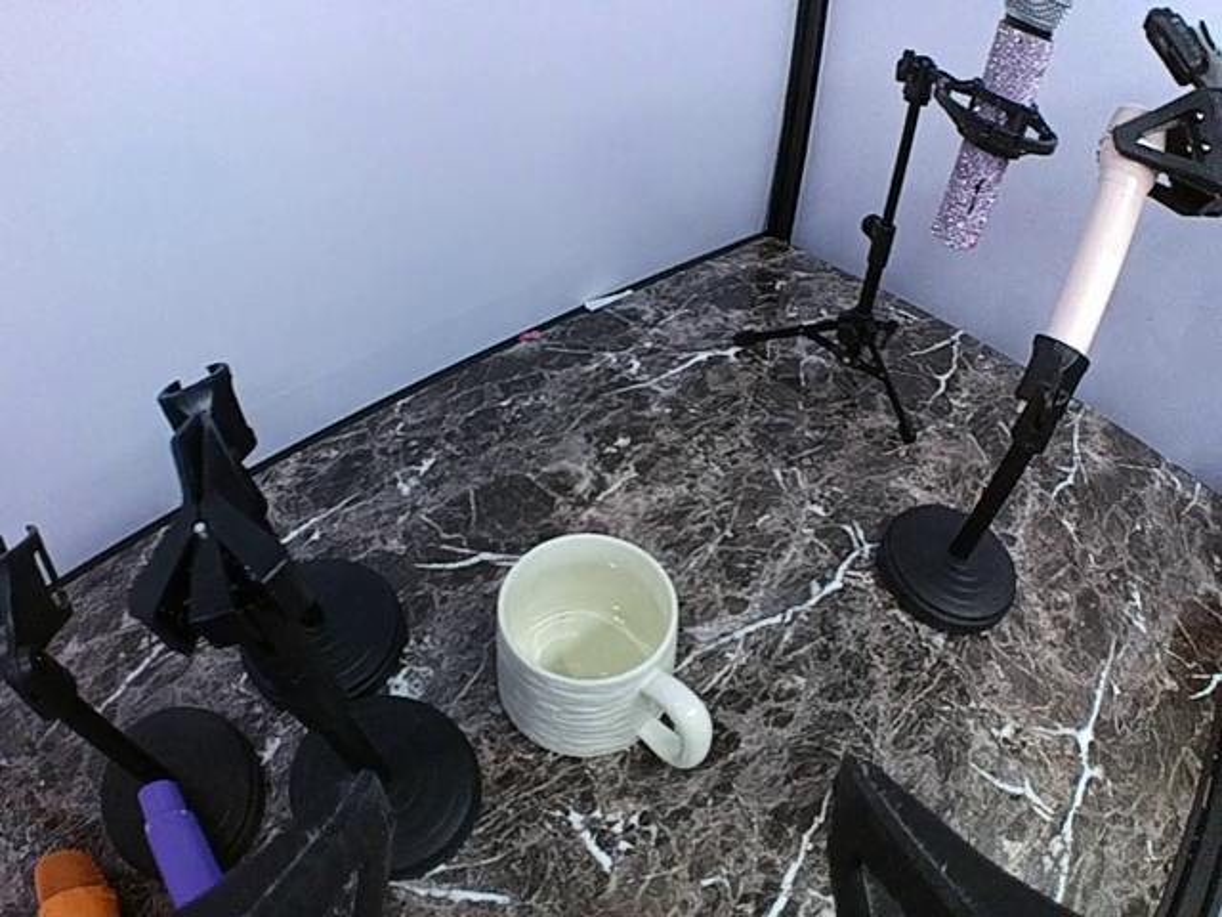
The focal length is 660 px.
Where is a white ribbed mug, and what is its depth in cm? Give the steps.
Pixel: (587, 606)
Endpoints: (604, 535), (604, 753)
Size in pixels = 753 - 535 = 218 px
Physical size ≈ 11.9 cm
Distance from the camera = focal length * physical size / size in pixels = 660 * 11.9 / 218 = 36.0 cm
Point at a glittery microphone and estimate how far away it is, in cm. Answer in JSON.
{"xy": [1020, 56], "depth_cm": 31.1}
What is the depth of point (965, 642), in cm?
39.1
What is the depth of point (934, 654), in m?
0.385
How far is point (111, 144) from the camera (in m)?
0.308
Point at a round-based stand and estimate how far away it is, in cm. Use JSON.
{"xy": [961, 597], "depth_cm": 39.8}
